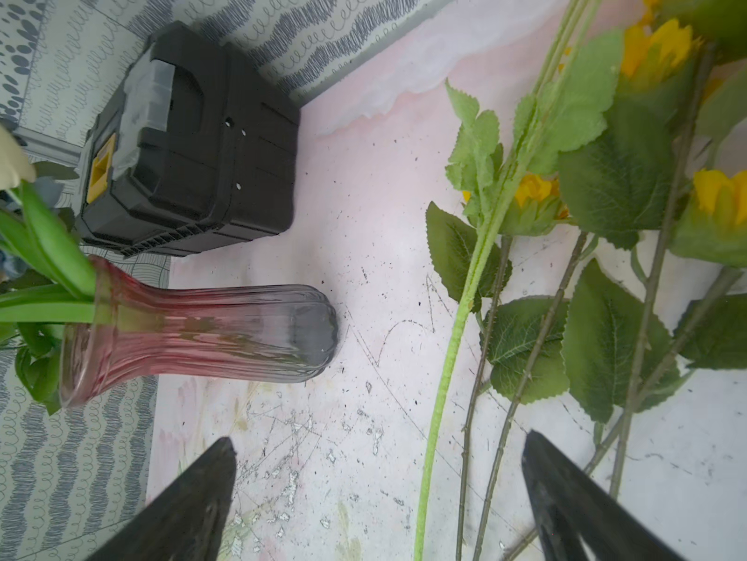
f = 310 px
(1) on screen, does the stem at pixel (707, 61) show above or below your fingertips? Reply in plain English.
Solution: In the photo, the stem at pixel (707, 61) is above the fingertips.
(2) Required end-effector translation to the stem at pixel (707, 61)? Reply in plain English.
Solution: 16.6 cm right, 10.7 cm up and 12.4 cm forward in the gripper frame.
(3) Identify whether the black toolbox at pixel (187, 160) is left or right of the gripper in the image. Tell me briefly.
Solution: My answer: left.
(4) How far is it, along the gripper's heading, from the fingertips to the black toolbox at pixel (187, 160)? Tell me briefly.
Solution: 28.2 cm from the fingertips.
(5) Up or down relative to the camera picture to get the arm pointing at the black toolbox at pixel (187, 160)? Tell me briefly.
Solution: Up, toward the black toolbox at pixel (187, 160).
